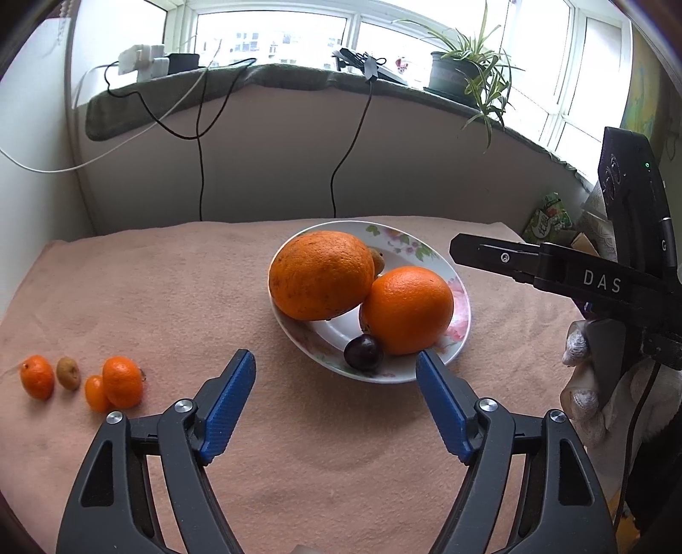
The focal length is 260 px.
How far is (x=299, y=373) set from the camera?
182 mm

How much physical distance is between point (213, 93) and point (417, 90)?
339 mm

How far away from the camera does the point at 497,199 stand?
0.58 m

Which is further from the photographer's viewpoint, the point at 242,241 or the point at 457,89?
the point at 457,89

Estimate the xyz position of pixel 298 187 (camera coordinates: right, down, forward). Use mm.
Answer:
(-65, -165, 429)

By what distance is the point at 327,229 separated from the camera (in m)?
0.26

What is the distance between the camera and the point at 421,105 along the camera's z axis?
0.37 metres

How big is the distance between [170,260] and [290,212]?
0.26 meters

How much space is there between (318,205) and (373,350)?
0.36 metres

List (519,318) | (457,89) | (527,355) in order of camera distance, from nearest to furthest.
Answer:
(527,355) → (519,318) → (457,89)

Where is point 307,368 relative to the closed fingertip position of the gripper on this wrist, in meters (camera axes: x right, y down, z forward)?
(-0.021, 0.028, 0.055)

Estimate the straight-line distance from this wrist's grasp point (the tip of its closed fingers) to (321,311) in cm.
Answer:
3.3

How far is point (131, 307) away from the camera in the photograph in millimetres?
189

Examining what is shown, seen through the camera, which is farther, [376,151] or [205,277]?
[376,151]

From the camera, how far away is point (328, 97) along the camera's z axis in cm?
33.3

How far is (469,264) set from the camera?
5.25 inches

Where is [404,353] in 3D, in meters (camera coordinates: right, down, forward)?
(0.049, 0.050, 0.178)

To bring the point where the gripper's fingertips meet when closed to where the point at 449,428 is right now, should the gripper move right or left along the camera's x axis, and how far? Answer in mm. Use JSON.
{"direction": "right", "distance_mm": 38}

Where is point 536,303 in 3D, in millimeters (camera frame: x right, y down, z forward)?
(274, 27, 283)

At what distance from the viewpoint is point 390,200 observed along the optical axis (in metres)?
0.50

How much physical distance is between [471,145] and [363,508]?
24.02 inches

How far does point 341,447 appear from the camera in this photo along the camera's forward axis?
14.6cm

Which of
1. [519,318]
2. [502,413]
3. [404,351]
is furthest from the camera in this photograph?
[519,318]

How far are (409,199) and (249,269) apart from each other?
0.39m

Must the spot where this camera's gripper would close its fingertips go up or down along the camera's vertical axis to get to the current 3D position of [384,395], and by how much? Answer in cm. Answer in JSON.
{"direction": "down", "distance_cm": 4.7}

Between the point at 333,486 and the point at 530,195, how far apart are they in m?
0.85

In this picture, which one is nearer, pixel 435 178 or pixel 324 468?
pixel 324 468
